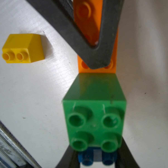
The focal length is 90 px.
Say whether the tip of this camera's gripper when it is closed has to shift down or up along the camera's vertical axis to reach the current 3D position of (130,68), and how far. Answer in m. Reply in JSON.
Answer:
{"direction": "up", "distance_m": 0.071}

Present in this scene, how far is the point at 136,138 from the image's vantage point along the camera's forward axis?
17.4 cm

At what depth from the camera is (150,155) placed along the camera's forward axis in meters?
0.185

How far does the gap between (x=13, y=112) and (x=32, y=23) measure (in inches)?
5.83

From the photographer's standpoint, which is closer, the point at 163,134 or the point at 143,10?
the point at 143,10

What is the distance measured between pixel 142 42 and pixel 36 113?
203 mm

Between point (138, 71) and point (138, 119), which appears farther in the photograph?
point (138, 119)

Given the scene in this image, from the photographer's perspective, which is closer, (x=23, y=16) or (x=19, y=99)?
(x=23, y=16)

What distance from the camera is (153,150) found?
179mm

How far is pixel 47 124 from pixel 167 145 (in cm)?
23.9

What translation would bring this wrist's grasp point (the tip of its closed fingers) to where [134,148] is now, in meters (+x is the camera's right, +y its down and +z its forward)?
(0.091, 0.074, 0.088)

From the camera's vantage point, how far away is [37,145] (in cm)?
21.2

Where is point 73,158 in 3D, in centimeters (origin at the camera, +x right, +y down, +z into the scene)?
(-0.7, 4.8, 6.7)

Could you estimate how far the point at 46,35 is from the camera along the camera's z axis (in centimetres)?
13.2

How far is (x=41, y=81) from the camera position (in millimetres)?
157

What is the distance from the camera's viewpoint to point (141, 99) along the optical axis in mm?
144

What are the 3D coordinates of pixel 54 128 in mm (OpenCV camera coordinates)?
(-55, 79, 189)

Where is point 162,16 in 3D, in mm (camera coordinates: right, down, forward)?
(96, -77, 104)

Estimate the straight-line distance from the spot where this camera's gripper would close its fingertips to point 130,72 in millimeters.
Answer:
95

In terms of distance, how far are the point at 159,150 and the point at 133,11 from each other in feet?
0.790

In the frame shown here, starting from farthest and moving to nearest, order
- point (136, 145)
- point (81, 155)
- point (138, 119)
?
point (136, 145)
point (138, 119)
point (81, 155)

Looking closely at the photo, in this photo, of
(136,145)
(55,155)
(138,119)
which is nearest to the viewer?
(138,119)

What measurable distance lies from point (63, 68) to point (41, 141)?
0.157 metres

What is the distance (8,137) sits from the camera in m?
0.210

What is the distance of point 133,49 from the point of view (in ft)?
0.397

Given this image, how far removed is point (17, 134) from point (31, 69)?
0.451 ft

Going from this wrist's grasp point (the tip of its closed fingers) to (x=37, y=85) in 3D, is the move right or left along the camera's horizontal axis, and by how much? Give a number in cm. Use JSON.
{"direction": "left", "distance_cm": 8.5}
